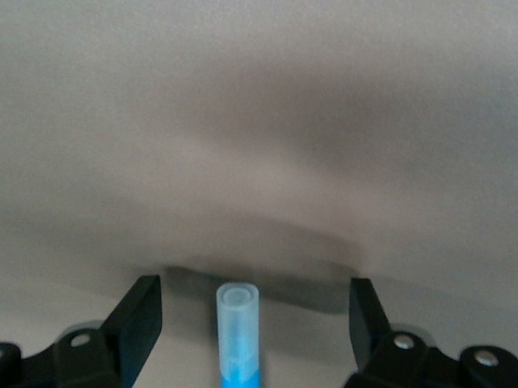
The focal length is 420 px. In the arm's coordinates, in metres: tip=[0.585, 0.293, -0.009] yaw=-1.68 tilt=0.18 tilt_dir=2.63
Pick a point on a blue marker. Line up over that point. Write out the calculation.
Blue marker: at (237, 342)
Where the gripper would land: (258, 296)
Offset right in the image ≈ -0.006 m
Offset up in the image ≈ -0.008 m
Image right, in the arm's axes = (cos(yaw), sin(yaw)) = (cos(-1.68), sin(-1.68)) = (-0.109, -0.994)
Image up, in the arm's axes = (-sin(yaw), cos(yaw)) = (0.994, -0.109)
Move = offset right · image right + offset up · image up = -0.006 · (-0.109, -0.994) + (-0.008) · (0.994, -0.109) = (-0.007, 0.007) m
Goal = tip + move = (0.585, 0.293) + (-0.007, 0.007) = (0.578, 0.300) m
Length of the move = √((-0.007)² + 0.007²) = 0.010 m
Lined up before the move (within 0.02 m)? 0.010 < 0.02, so yes
